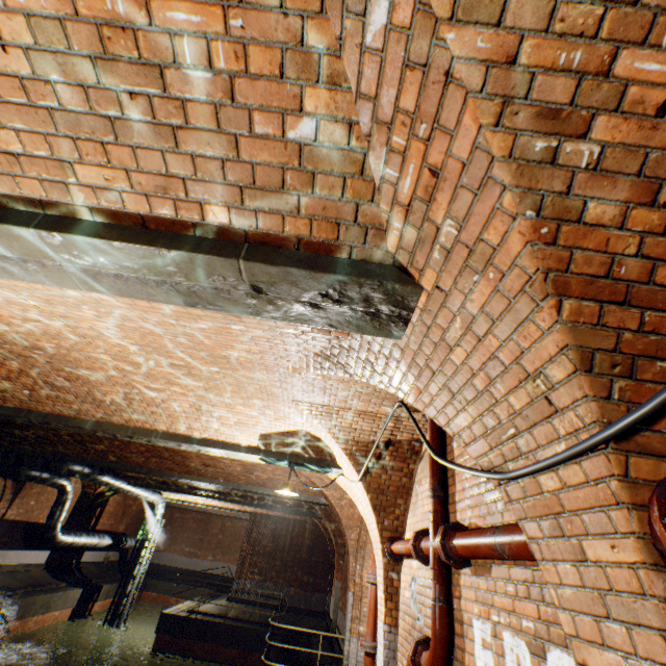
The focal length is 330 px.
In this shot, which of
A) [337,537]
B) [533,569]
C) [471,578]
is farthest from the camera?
[337,537]

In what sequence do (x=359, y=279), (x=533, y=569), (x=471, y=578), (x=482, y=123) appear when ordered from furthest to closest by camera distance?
1. (x=471, y=578)
2. (x=533, y=569)
3. (x=359, y=279)
4. (x=482, y=123)

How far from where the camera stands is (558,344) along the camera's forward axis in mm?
1347

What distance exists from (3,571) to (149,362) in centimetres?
1778

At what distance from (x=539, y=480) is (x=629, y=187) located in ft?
4.36

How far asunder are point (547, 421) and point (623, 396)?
0.31 metres

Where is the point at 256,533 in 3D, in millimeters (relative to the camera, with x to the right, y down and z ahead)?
(-4156, 10885, 18094)

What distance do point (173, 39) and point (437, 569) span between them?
451cm

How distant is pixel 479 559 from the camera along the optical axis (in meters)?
2.91

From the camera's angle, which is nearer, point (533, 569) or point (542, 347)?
point (542, 347)

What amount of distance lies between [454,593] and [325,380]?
251 cm

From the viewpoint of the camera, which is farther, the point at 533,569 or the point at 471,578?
the point at 471,578

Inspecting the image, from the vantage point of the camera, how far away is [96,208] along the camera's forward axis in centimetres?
197

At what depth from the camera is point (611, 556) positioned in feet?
4.26

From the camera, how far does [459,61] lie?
45.1 inches

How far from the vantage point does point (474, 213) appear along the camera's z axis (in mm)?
1412

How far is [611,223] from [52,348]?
5967 mm

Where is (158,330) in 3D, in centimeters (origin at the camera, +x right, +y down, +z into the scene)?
(-185, -3, 354)

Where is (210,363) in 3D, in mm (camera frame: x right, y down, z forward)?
(-1562, 392, 4254)

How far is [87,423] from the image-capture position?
20.4 feet

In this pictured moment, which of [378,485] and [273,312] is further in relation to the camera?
[378,485]

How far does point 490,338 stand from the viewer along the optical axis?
1.67 meters

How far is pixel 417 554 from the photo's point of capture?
12.8 ft
